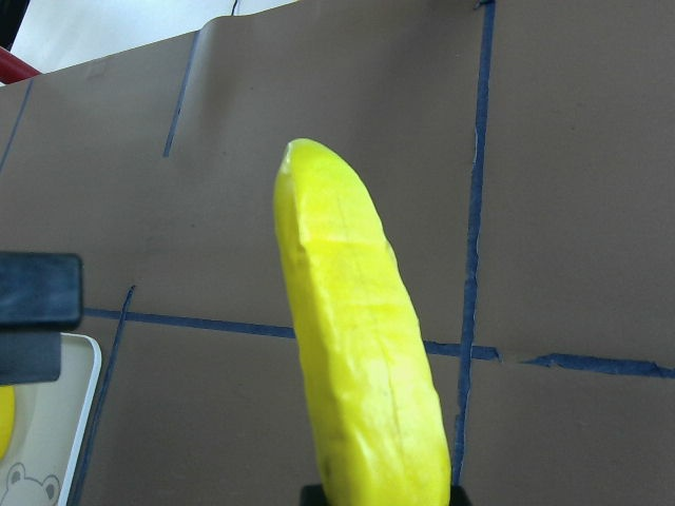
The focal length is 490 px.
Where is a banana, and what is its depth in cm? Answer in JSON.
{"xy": [373, 406], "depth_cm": 12.5}
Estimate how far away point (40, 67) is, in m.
1.09
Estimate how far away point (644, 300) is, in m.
0.34
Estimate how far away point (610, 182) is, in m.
0.37
